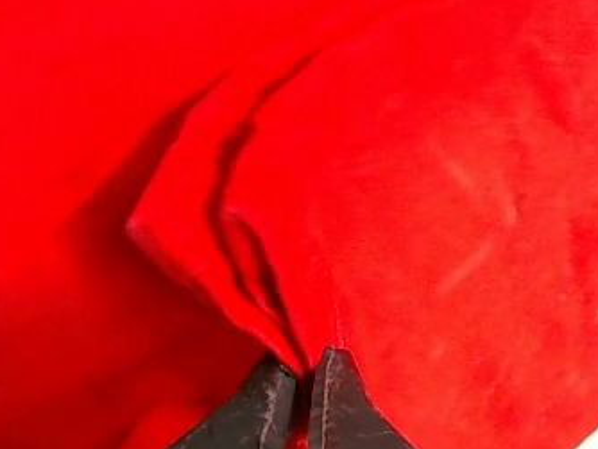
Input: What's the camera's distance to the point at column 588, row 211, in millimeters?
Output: 218 mm
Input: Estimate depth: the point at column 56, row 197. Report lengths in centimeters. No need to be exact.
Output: 13 cm
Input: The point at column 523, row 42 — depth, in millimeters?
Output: 189 mm
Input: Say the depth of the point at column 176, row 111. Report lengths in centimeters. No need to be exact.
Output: 14 cm
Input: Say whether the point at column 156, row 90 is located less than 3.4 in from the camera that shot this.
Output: no
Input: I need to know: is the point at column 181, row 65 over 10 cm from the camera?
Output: yes
